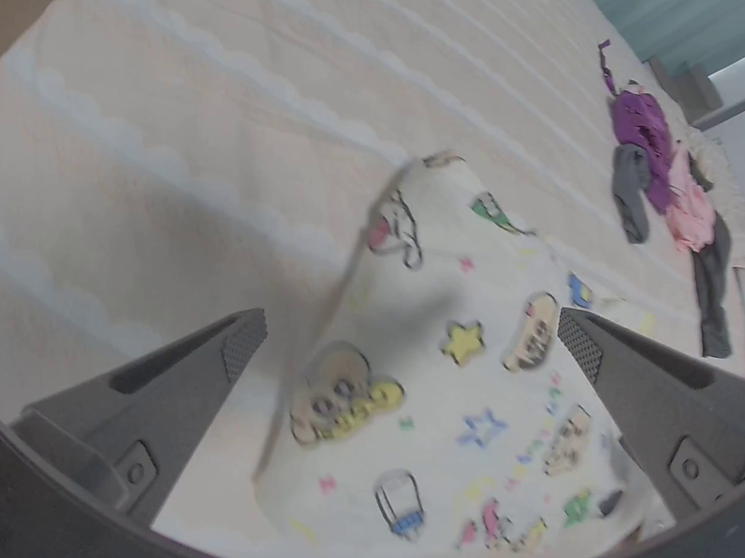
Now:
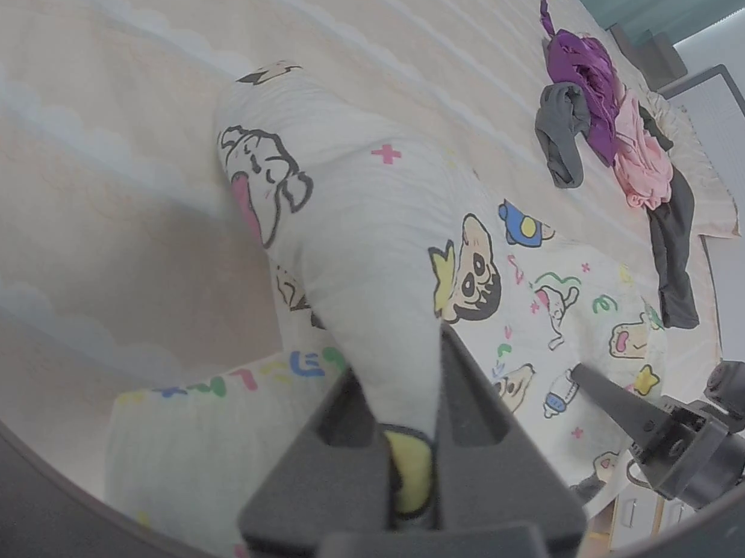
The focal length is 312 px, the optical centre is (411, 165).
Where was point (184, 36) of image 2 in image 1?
[392, 150]
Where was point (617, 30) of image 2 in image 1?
[655, 62]
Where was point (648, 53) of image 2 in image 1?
[685, 83]
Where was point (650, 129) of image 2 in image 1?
[693, 173]
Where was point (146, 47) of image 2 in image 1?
[365, 163]
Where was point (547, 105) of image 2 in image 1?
[620, 169]
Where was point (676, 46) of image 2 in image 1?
[711, 77]
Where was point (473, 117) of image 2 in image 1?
[576, 194]
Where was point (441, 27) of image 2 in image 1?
[546, 111]
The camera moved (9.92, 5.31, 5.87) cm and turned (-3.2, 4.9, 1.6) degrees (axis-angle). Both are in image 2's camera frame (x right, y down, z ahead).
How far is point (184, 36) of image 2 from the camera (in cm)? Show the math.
Same point in image 1: (392, 150)
Lens distortion: too large to triangulate
Depth ≈ 14.8 cm
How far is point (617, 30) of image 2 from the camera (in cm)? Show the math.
Same point in image 1: (655, 62)
Lens distortion: too large to triangulate
Depth ≈ 156.8 cm
